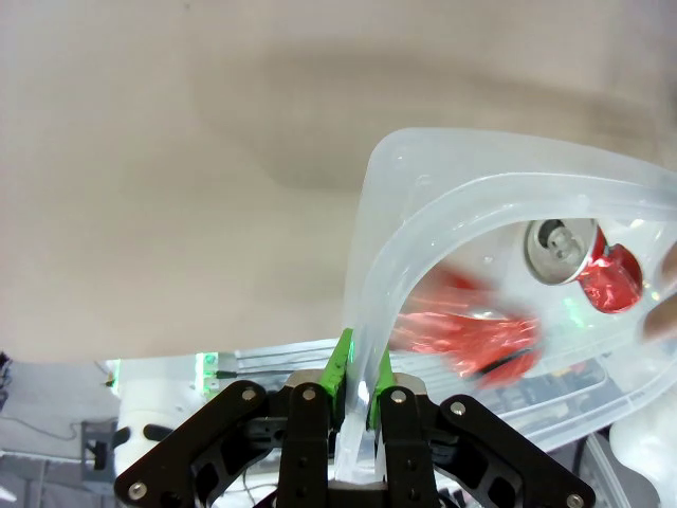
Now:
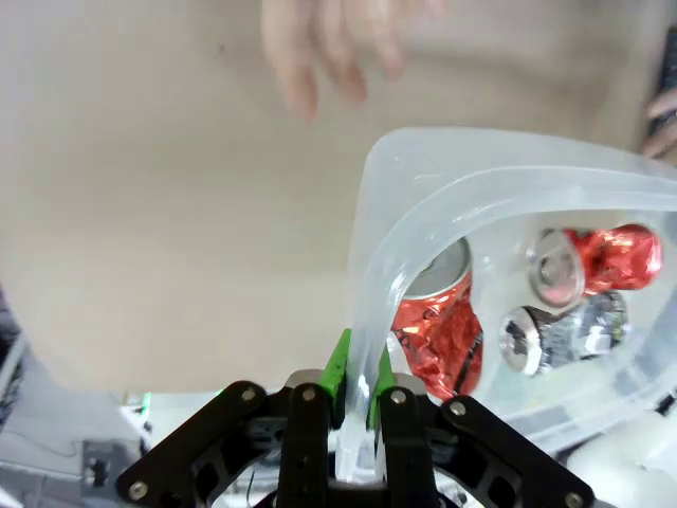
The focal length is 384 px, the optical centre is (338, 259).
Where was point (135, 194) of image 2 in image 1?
[59, 82]
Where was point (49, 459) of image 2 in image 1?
[49, 444]
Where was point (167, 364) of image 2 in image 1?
[120, 321]
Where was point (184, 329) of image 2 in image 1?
[133, 270]
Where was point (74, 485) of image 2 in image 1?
[75, 469]
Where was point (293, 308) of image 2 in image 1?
[274, 232]
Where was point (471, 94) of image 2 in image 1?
out of view
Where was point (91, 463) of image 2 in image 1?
[91, 444]
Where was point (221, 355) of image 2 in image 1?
[185, 304]
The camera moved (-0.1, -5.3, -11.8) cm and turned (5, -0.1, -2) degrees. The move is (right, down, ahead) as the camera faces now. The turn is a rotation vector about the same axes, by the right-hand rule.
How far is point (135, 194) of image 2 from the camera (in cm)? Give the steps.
Same point in image 1: (59, 82)
Lens distortion: too large to triangulate
Estimated depth ≈ 32.9 cm
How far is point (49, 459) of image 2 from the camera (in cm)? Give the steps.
Same point in image 1: (49, 444)
Lens distortion: too large to triangulate
Estimated depth ≈ 210.6 cm
